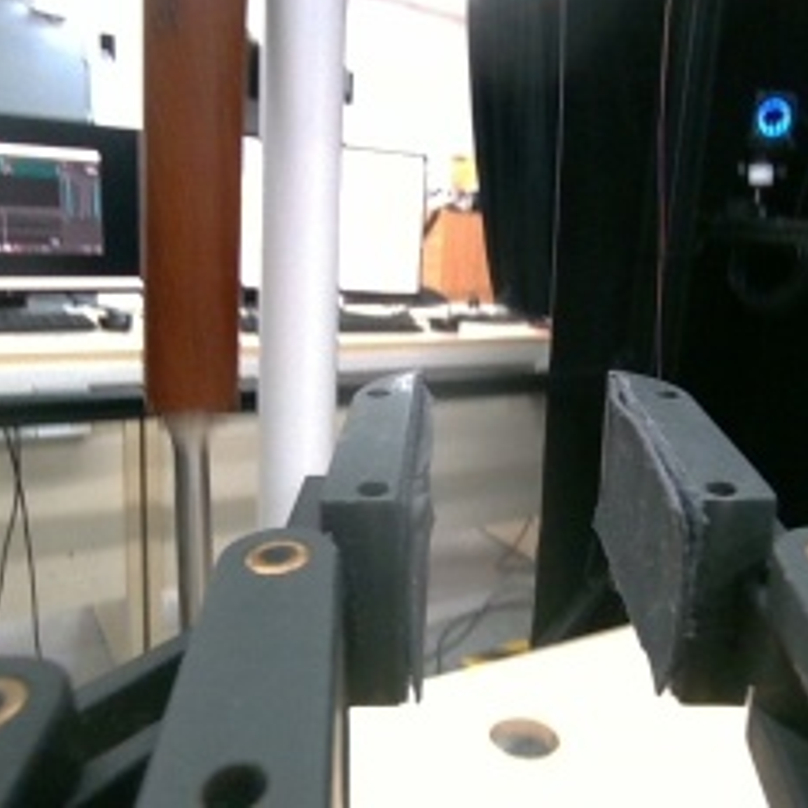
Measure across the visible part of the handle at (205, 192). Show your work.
Real span ≈ 1.6 cm
Opposite edges: (145, 192), (239, 192)
Apparent span = 239 - 145 = 94 px
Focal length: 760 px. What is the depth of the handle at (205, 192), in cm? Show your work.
Depth = focal length × real span / apparent span = 760 × 1.6 / 94 = 12.9 cm
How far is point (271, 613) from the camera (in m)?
0.061
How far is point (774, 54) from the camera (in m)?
1.277
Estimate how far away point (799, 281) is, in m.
1.285
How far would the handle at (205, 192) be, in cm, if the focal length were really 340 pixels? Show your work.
Depth = focal length × real span / apparent span = 340 × 1.6 / 94 = 5.8 cm
